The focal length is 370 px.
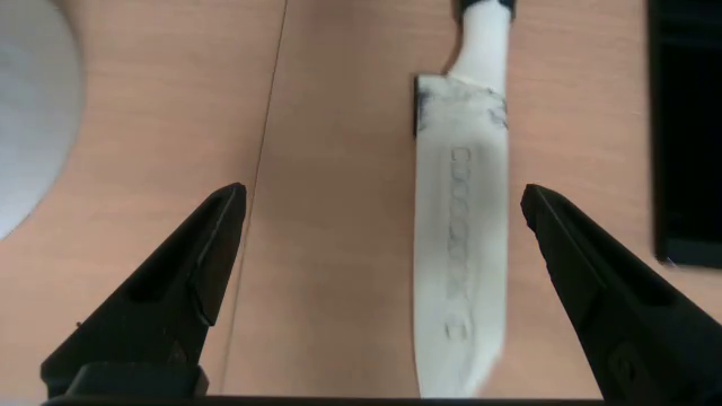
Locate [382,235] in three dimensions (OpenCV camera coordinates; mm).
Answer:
(13, 17, 193)

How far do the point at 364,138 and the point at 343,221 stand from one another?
0.151 ft

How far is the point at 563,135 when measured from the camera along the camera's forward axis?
0.194 meters

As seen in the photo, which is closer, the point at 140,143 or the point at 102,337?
the point at 102,337

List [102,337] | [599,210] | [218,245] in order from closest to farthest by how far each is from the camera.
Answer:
[102,337] < [218,245] < [599,210]

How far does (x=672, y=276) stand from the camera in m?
0.192

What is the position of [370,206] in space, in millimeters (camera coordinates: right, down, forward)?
(6, 2, 195)

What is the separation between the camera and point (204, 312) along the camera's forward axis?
9.2cm

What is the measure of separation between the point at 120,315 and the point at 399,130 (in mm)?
155

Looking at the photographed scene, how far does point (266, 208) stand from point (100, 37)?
134mm

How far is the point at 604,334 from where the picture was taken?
3.40 inches

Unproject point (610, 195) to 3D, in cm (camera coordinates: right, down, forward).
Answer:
(13.3, -0.4, 19.2)

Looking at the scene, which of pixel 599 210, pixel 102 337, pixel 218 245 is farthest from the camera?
pixel 599 210

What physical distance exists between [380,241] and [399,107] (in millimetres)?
72

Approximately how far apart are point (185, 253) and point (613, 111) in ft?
0.708

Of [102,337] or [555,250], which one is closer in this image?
[102,337]

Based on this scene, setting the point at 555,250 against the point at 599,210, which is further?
the point at 599,210

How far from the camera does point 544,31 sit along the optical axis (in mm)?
199

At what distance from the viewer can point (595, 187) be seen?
0.192 meters

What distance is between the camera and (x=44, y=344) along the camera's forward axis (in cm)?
19.5

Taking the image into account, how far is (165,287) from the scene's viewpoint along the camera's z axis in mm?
85

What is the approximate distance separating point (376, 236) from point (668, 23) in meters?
0.198

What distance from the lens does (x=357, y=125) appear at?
0.198 m
